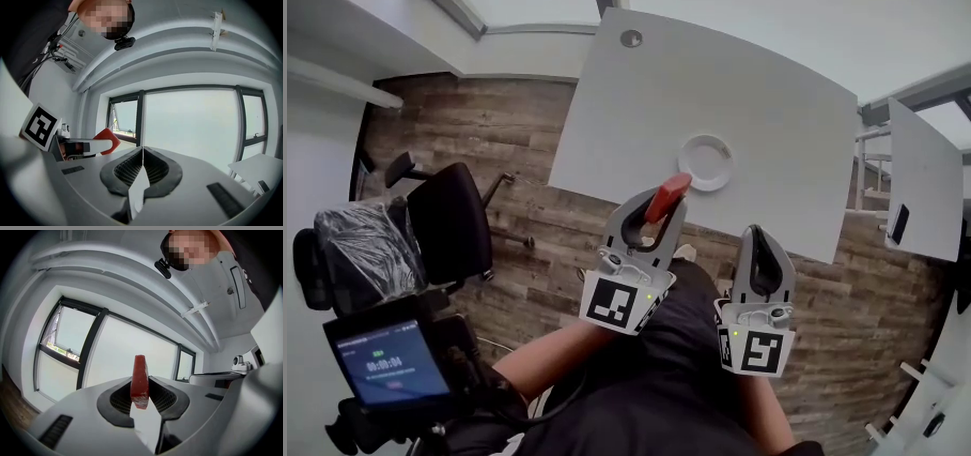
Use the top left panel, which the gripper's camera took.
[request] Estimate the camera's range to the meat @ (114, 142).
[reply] 0.158 metres
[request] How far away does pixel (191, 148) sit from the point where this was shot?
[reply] 0.742 metres
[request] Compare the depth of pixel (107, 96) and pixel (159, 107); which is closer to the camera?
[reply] Pixel (159, 107)
